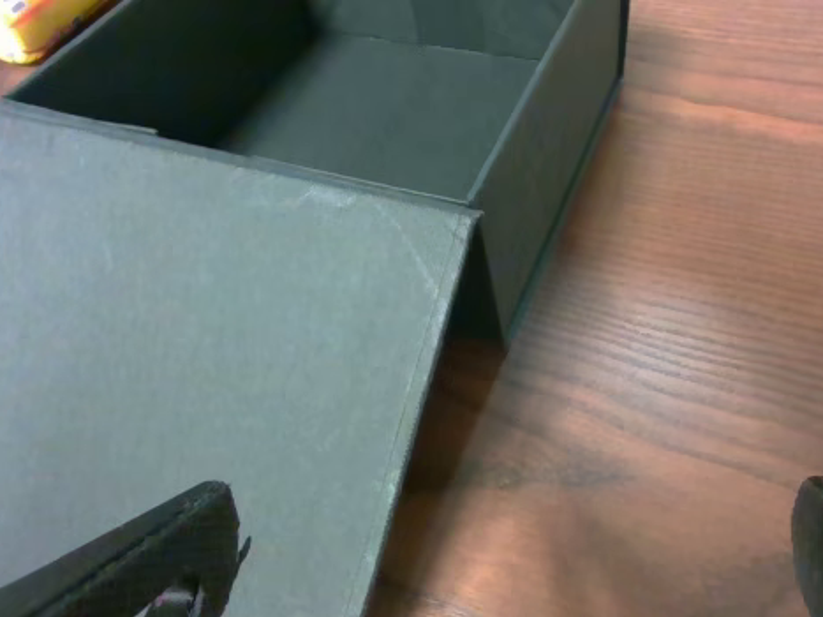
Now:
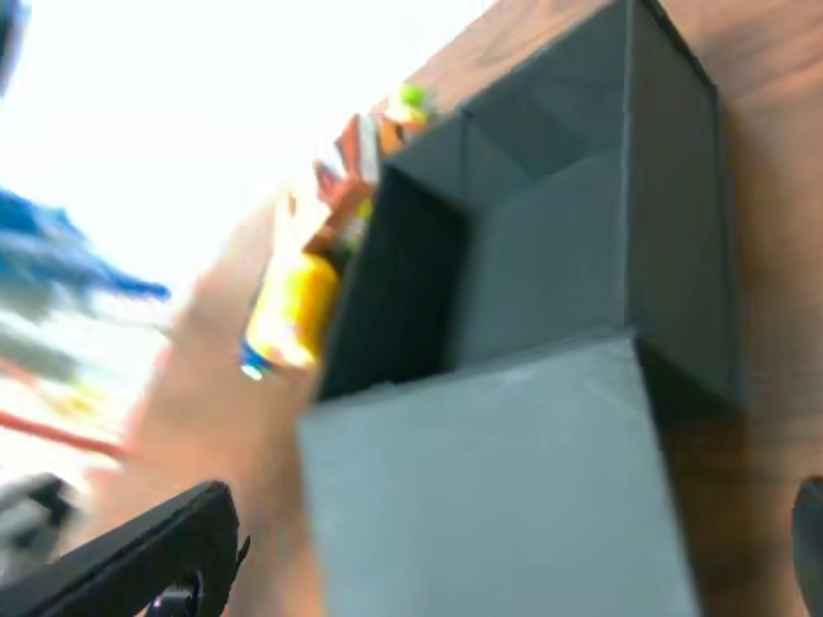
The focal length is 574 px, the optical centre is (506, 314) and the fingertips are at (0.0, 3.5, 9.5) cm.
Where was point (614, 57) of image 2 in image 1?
out of view
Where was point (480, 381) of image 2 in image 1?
[276, 180]
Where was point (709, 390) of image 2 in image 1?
[498, 314]
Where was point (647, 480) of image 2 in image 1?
[417, 360]
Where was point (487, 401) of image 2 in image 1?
[276, 203]
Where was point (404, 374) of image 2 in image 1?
[174, 133]
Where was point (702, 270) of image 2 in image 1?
[540, 209]
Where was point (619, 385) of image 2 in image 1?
[437, 258]
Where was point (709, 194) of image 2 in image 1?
[574, 151]
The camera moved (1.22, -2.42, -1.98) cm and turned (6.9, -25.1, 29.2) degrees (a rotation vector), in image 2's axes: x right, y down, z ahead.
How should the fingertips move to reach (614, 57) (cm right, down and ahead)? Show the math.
Same point in image 1: out of view, so can't triangulate
Estimated depth ≈ 28.9 cm
Right of the camera = (x - centre x) * depth / focal length = (614 - 506) * 28.9 / 574 = 5.4 cm
Down from the camera = (y - centre y) * depth / focal length = (57 - 314) * 28.9 / 574 = -12.9 cm
Offset = (right, down, depth) - fingertips = (5.4, -12.9, 28.9) - (0.0, 3.5, 9.5) = (5.4, -16.4, 19.4) cm
Would the fingertips close on that exact spot? no
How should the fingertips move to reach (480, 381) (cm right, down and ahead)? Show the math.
Same point in image 1: (276, 180)
Lens distortion: small
Corrected for the turn = (276, 180) rotated by (-6.9, 25.1, -29.2) degrees = (515, 314)
Parallax in y = 314 - 381 = -67 px
Pixels from centre = 314 - 314 = 0 px
Depth = (focal length * move down - pixels from centre * move ahead) / parallax = (574 * (-2.42) - 0 * (-1.98)) / (-67) = (-1389.08 - 0) / (-67) = -1389.08 / (-67) = 20.7 cm
Right of the camera = (x - centre x) * depth / focal length = (480 - 506) * 20.7 / 574 = -0.9 cm
Down from the camera = (y - centre y) * depth / focal length = (381 - 314) * 20.7 / 574 = 2.4 cm
Offset = (right, down, depth) - fingertips = (-0.9, 2.4, 20.7) - (0.0, 3.5, 9.5) = (-0.9, -1.1, 11.2) cm
Would the fingertips close on that exact spot? no
